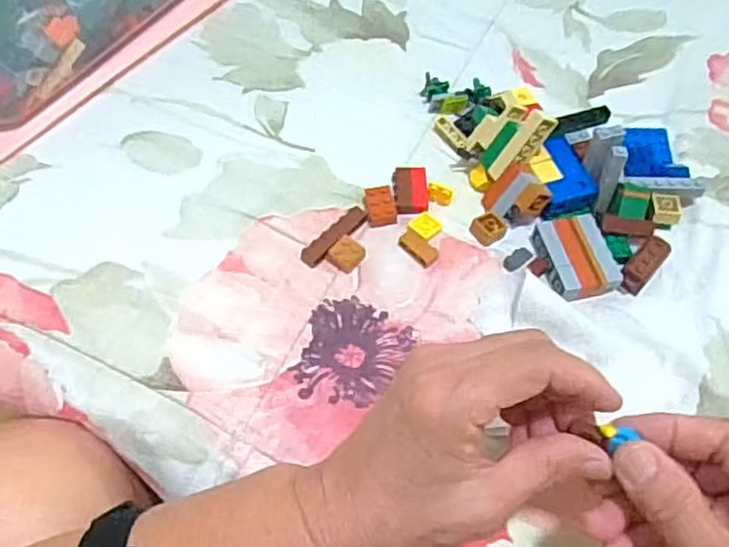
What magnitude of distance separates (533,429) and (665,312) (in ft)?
0.46

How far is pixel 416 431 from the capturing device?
0.27m

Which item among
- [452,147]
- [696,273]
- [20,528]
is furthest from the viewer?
[452,147]

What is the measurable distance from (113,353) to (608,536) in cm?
26.4

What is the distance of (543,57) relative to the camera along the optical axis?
51.6 centimetres

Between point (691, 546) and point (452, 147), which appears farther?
point (452, 147)

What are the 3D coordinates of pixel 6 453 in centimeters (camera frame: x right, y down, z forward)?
(-17.5, 8.8, 34.7)

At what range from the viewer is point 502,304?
404 millimetres

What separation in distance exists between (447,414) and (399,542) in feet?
0.19

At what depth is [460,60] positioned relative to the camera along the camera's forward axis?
1.676 ft

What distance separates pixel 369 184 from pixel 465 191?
0.06 m

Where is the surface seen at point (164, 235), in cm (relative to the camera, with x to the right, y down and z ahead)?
(-12.1, -2.3, 42.9)

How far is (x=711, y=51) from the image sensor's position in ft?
1.66

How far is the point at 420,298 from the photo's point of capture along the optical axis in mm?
413

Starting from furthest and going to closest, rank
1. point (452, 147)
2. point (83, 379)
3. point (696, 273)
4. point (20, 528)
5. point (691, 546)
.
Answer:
point (452, 147) > point (696, 273) > point (83, 379) > point (20, 528) > point (691, 546)

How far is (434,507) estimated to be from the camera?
27.3 centimetres

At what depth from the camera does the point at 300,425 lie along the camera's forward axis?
1.231 ft

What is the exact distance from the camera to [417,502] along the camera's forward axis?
10.75 inches

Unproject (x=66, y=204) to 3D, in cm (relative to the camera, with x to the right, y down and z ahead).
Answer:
(-18.4, -4.2, 43.8)

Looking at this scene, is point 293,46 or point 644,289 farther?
point 293,46

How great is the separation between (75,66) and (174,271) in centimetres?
17.5

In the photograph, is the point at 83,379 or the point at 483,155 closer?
the point at 83,379

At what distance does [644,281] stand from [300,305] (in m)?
0.20
